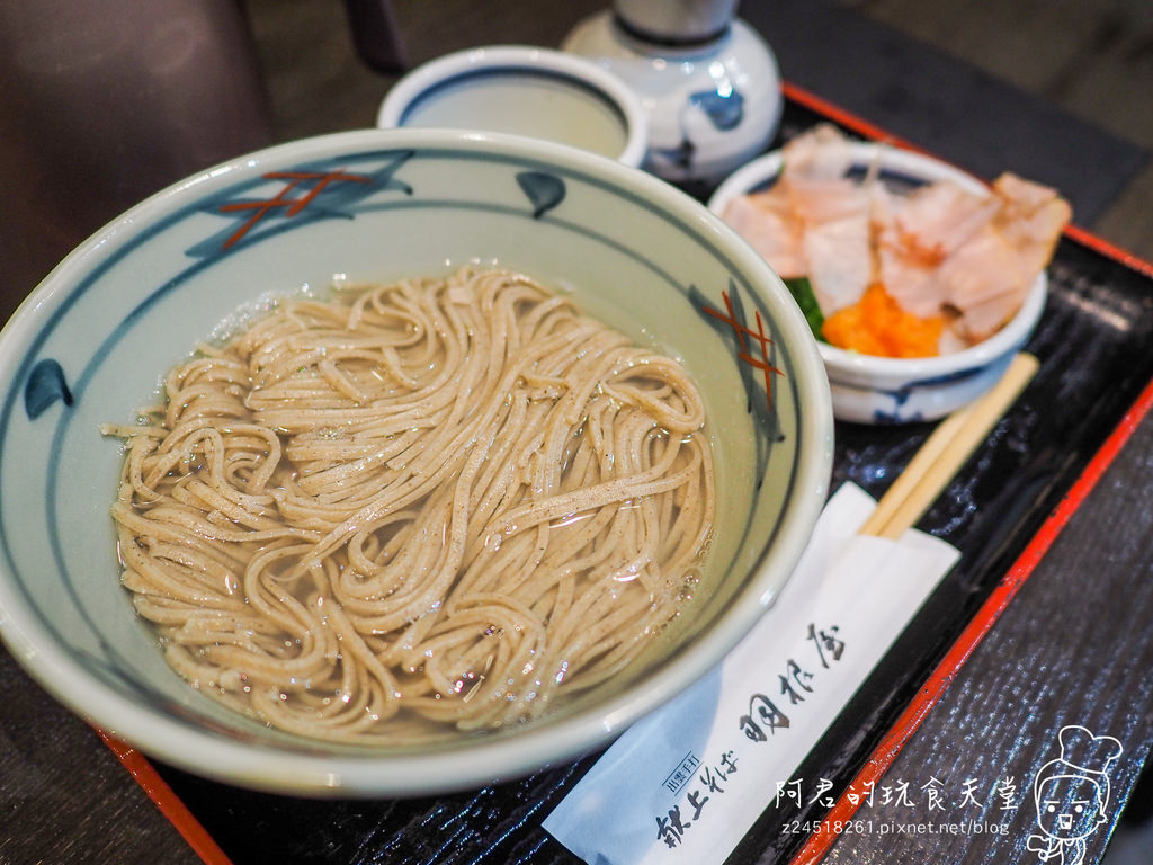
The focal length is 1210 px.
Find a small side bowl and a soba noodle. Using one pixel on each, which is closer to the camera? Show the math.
Small side bowl: at (904, 375), depth ≈ 32.7 cm
Soba noodle: at (416, 509), depth ≈ 28.9 cm
Comparison: 28.9 < 32.7
Answer: soba noodle
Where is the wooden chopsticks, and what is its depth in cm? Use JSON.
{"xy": [947, 452], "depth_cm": 34.0}
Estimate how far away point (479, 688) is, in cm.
25.9
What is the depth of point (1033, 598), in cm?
31.6
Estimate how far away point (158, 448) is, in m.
0.289
